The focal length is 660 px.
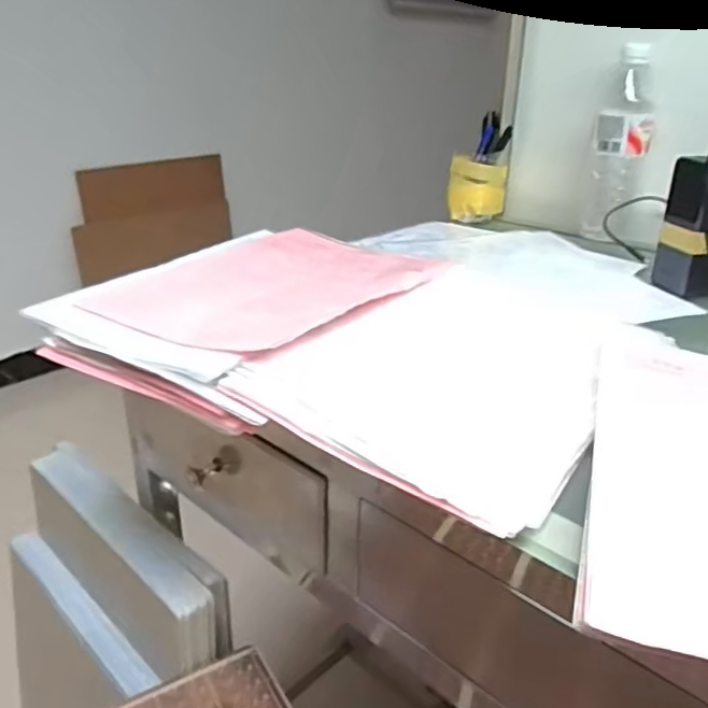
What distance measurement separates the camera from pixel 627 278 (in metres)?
0.706

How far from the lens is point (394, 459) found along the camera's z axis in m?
0.376

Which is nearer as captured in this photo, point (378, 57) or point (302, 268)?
point (302, 268)

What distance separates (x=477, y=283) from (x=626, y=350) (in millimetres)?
162

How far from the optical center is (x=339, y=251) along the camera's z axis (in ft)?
2.363

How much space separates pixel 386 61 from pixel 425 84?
0.184 m

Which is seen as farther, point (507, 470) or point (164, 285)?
point (164, 285)

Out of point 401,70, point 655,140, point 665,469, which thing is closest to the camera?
point 665,469

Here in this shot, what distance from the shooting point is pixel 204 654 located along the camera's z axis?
58.4 cm

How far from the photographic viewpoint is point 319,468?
0.441 meters

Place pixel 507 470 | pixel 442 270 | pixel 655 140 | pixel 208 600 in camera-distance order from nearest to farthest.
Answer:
pixel 507 470 < pixel 208 600 < pixel 442 270 < pixel 655 140

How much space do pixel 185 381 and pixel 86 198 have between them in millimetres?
1824

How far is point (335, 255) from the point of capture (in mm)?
703

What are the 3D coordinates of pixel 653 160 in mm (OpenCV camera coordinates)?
(374, -241, 824)

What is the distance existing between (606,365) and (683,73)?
1.607 feet

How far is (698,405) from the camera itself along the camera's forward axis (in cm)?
45.9

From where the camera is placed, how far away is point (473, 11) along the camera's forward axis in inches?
99.51

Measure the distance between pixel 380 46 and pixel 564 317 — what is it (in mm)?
2451

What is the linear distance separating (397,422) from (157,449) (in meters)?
0.278

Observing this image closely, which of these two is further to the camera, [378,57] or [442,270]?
[378,57]

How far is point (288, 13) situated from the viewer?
2.639 m

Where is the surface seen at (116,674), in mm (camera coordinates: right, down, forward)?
(-224, 302, 623)

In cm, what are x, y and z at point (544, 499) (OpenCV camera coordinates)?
(10.3, 7.9, 35.6)
